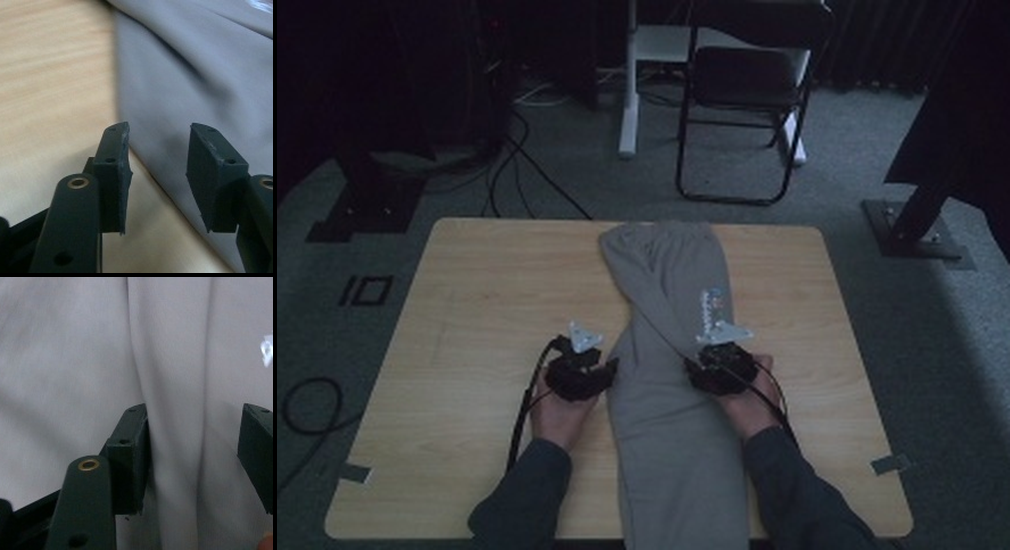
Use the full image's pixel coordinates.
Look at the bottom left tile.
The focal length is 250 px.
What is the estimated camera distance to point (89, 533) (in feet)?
0.159

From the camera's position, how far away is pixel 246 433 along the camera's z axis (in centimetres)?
8.4

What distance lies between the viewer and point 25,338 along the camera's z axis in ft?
0.427

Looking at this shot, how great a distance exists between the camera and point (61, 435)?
104 millimetres

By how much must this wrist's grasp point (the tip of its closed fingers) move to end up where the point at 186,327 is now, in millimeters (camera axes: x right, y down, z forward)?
(0, -52, 12)

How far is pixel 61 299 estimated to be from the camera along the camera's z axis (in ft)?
0.477

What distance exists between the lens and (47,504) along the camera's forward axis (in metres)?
0.066

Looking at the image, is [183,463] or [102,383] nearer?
[183,463]

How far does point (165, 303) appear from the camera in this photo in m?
0.133

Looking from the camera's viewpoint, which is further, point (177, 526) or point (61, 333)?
point (61, 333)

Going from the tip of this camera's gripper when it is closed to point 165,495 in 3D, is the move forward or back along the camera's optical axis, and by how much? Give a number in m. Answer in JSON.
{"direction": "back", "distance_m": 0.023}

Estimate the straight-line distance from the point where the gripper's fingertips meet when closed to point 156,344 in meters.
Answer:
0.044

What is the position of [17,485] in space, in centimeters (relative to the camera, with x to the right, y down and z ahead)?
(-4.3, 2.7, 9.8)

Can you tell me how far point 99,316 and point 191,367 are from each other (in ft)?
0.204

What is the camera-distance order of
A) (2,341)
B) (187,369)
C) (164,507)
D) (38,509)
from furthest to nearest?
(2,341)
(187,369)
(164,507)
(38,509)

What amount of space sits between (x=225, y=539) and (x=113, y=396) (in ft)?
0.232

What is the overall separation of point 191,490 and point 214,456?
0.053 ft

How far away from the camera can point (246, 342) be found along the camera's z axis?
122mm

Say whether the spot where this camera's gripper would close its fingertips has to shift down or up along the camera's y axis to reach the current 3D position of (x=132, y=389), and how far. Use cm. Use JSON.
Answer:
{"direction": "up", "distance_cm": 1.9}

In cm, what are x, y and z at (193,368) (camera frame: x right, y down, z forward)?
(2.6, -2.0, 10.7)

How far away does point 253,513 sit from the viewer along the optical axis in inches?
3.23

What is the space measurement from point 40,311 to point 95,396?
6.5 centimetres

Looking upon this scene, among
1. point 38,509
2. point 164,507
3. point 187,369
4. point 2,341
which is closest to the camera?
point 38,509

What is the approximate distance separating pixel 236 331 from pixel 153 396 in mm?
65

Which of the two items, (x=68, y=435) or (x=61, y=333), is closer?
(x=68, y=435)

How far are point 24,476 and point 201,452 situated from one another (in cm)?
6.8

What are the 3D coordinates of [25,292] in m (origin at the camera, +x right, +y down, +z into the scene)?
(-0.061, -0.068, 0.147)
